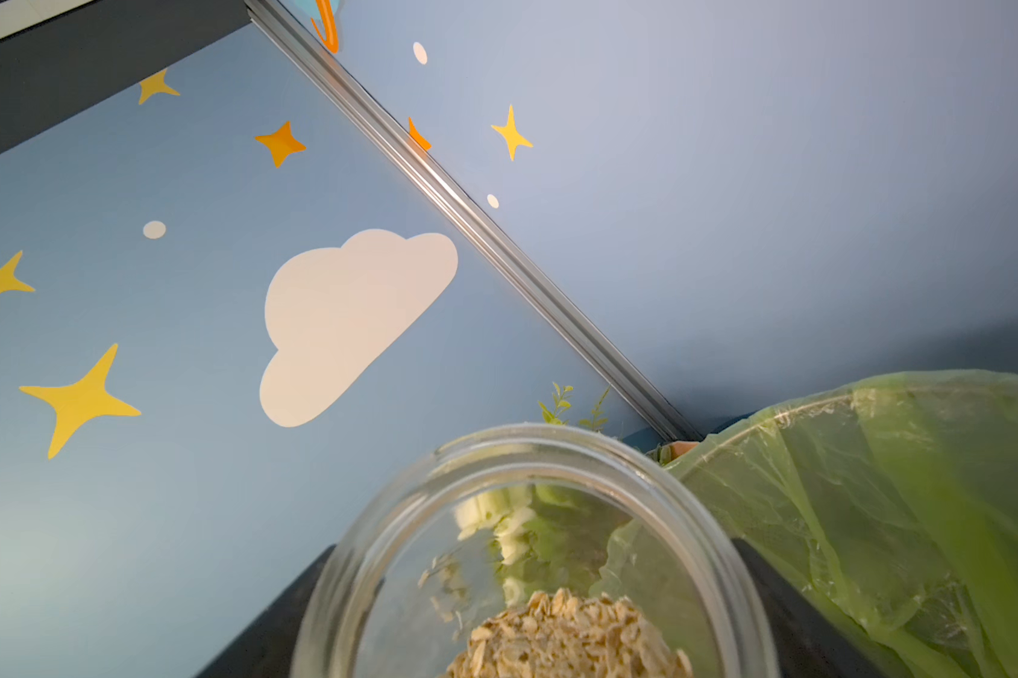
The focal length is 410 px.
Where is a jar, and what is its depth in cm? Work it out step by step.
Pixel: (411, 585)
Endpoints: (322, 573), (747, 573)
Apparent size = 747 − 322 = 425 px
Physical size ≈ 8.8 cm
Depth = focal length × physical size / apparent size = 410 × 8.8 / 425 = 8.5 cm
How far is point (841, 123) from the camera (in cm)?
26.2
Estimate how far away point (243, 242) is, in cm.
50.0
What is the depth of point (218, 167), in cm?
50.7
